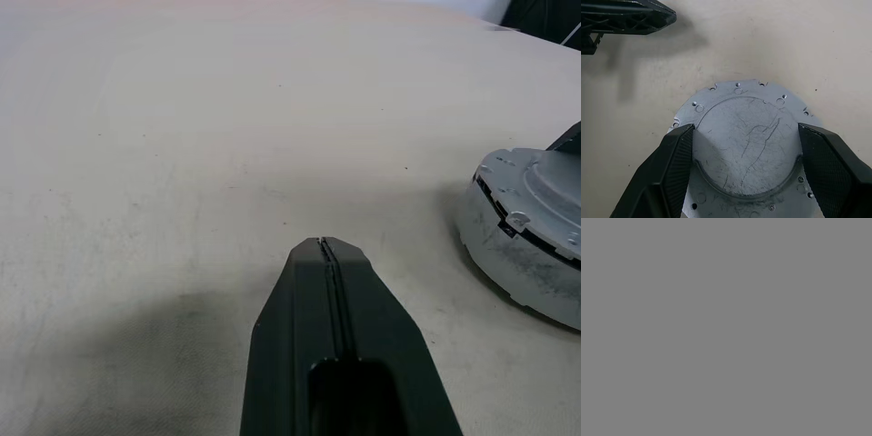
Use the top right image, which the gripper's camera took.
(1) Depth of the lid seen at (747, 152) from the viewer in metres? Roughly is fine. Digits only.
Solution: 0.09
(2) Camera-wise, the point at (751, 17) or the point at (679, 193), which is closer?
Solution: point at (679, 193)
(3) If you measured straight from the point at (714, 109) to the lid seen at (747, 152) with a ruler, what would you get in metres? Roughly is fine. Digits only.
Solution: 0.03
